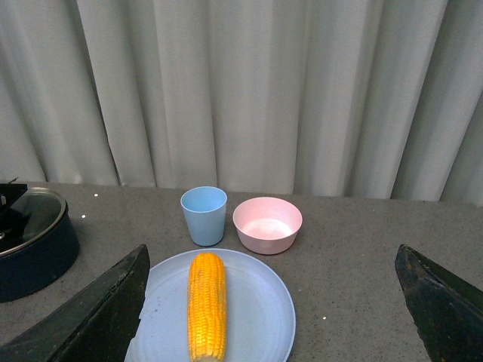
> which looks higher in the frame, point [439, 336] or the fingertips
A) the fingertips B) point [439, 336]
A)
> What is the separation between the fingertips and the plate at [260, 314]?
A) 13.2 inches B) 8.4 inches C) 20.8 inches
A)
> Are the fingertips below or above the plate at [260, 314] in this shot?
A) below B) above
B)
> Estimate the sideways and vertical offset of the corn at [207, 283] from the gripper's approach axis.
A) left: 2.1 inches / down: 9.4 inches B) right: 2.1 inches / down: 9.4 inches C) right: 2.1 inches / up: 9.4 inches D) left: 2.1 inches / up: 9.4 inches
A)
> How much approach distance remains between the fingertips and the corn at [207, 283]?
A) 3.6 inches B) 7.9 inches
B)
